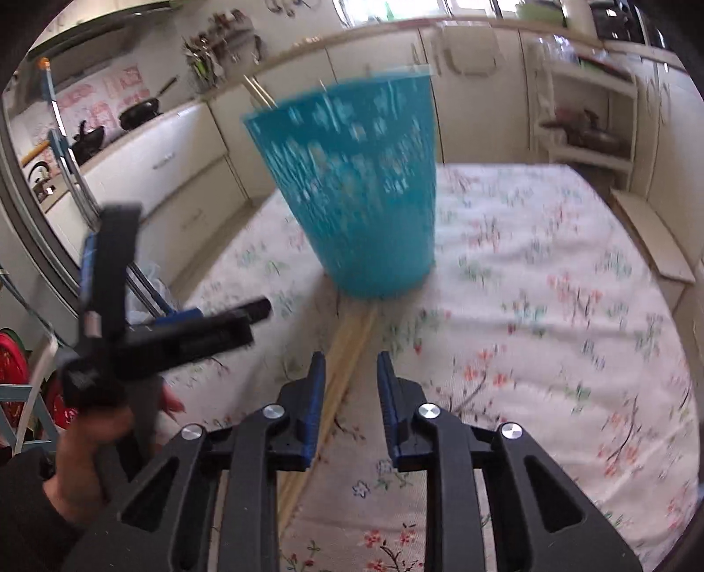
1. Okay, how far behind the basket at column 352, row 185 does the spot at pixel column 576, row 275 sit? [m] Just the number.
0.031
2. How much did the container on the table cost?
I can't tell its price from the photo.
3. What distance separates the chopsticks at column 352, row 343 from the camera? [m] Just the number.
0.192
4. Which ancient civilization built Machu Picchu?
The Inca
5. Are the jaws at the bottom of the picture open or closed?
They are open, with a gap between them.
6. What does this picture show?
A gripper's two dark jaws point toward a tall blue container and some thin wooden sticks on a flower-patterned tablecloth in a kitchen, while a hand holds another black gripper device on the left.
